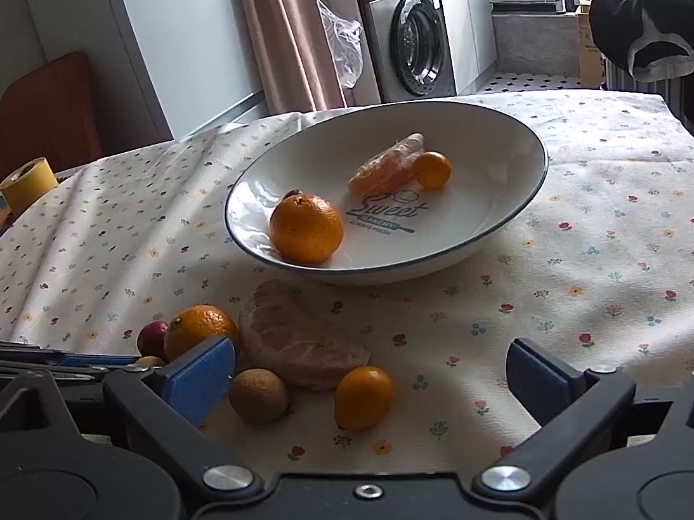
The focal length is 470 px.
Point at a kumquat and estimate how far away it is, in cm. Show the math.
Position in the image: (365, 397)
Edges: (334, 398), (393, 398)
Apparent size = 393 - 334 = 59 px
Real size ~ 2.4 cm
Depth = focal length * real size / apparent size = 470 * 2.4 / 59 = 19.1 cm
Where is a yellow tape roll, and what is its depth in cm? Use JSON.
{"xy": [28, 185], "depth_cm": 48.4}
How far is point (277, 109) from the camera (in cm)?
124.6
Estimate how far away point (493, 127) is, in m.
0.323
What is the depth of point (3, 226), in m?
0.495
